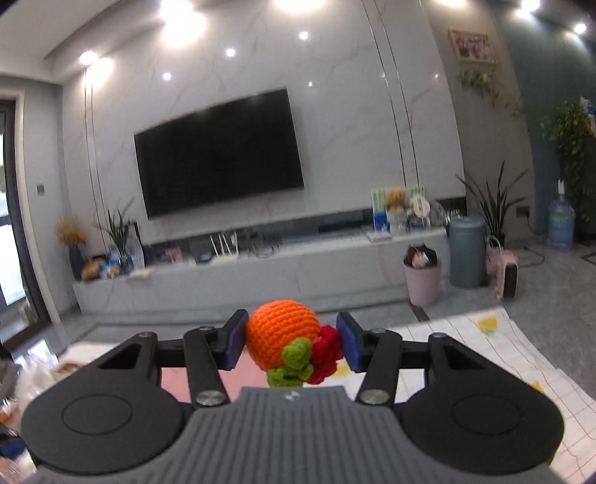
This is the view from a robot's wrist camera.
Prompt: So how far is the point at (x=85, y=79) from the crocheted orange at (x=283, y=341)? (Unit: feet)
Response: Roughly 9.9 feet

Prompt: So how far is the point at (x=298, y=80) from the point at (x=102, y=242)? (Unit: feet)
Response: Roughly 6.9 feet

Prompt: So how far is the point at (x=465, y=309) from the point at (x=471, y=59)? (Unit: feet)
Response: Roughly 6.0 feet

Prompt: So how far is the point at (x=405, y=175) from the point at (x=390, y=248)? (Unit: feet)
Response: Roughly 1.8 feet

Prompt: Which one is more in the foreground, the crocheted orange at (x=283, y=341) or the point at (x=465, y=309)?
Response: The crocheted orange at (x=283, y=341)

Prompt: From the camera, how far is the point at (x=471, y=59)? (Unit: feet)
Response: Roughly 4.6 feet

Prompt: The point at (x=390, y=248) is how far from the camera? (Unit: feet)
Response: Roughly 5.2 feet

